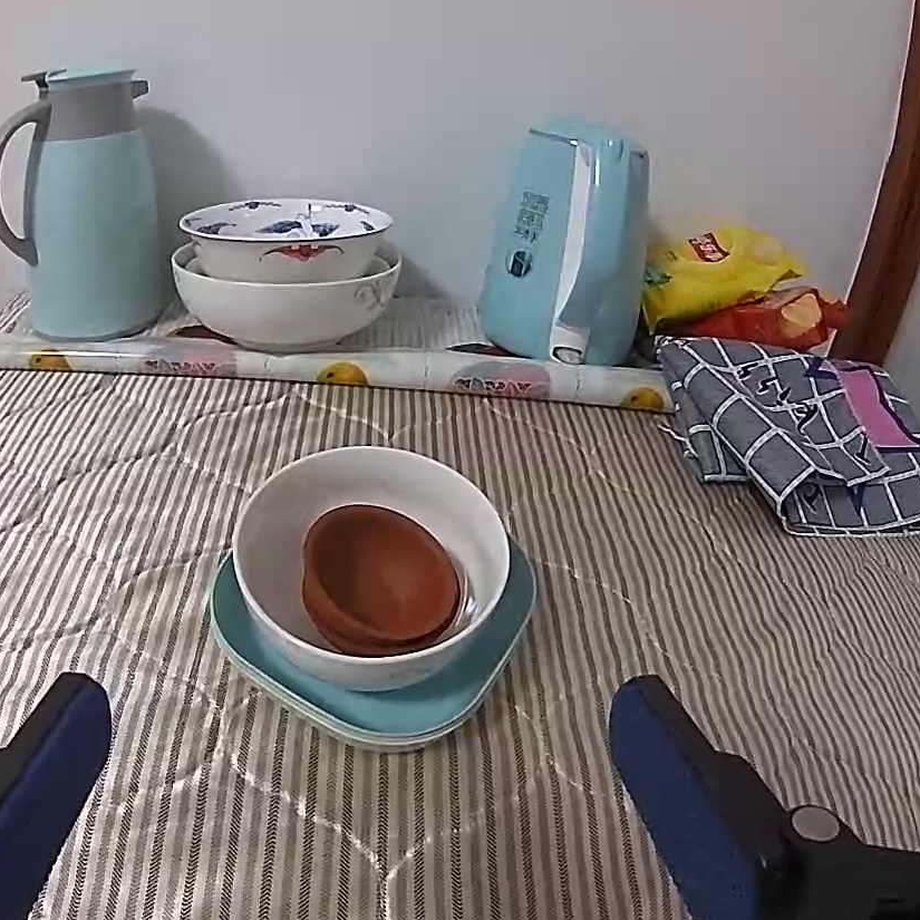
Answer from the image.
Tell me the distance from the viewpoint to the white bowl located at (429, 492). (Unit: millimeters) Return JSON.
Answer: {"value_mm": 338}
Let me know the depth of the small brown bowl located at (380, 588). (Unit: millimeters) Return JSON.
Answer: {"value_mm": 312}
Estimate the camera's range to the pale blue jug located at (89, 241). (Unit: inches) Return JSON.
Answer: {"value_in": 20.5}
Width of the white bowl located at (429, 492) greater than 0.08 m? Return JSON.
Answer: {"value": true}
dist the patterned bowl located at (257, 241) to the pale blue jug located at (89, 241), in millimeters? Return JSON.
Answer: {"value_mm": 160}
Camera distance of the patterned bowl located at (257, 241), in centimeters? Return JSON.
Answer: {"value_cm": 48.2}
